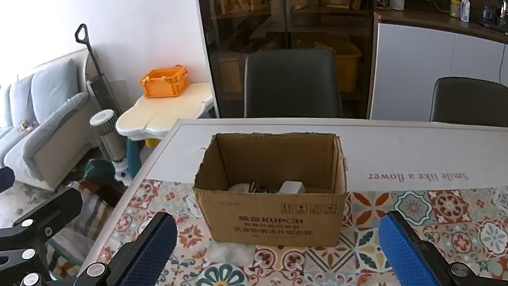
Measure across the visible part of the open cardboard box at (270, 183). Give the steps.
Physical size ~ 20.7 cm
Endpoints: (270, 133), (270, 246)
Apparent size = 246 - 133 = 113 px
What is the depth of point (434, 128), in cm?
72.3
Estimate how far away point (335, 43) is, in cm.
136.8
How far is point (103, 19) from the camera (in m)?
1.547
